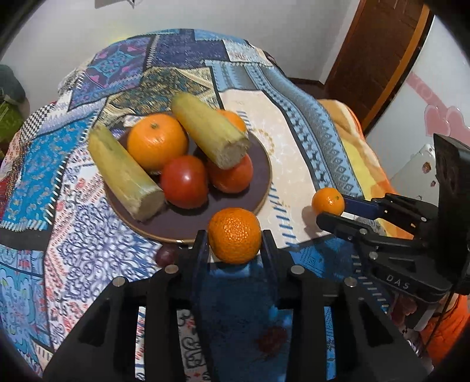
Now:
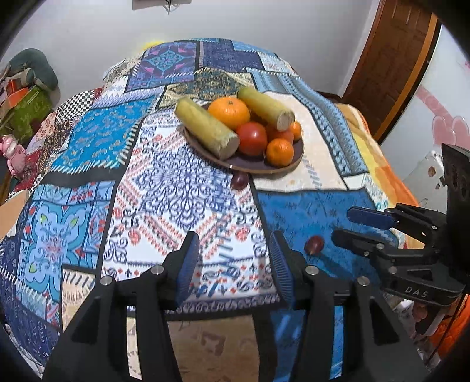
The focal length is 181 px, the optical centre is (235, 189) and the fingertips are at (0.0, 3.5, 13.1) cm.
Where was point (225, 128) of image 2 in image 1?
[139, 178]
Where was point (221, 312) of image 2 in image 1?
out of view
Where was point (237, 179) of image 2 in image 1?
[162, 254]
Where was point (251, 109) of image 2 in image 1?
[188, 131]
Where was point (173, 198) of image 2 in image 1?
[93, 281]
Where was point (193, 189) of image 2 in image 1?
[113, 269]
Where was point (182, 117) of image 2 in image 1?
[93, 157]
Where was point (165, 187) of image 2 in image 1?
[85, 264]
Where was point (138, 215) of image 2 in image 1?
[65, 301]
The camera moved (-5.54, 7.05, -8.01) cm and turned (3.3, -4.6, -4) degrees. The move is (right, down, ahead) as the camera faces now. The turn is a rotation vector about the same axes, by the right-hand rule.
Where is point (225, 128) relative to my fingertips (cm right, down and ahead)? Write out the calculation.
Match in image 1: (139, 178)
Lens distortion: too large to triangulate
Estimated depth ≈ 22.0 cm
Right of the camera ≈ -1.3 cm
Down from the camera ≈ -7.7 cm
Offset = (right, down, depth) - fingertips = (-1.3, -7.7, 22.0) - (0.0, 3.5, 13.1) = (-1.3, -11.2, 8.9) cm
Between the fingers? no
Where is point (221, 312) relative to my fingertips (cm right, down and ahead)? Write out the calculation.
Match in image 1: out of view, so can't triangulate
Estimated depth ≈ 11.7 cm
Right of the camera ≈ -1.1 cm
Down from the camera ≈ 9.6 cm
Offset = (right, down, depth) - fingertips = (-1.1, 9.6, 11.7) - (0.0, 3.5, 13.1) = (-1.1, 6.1, -1.4) cm
Between the fingers? no
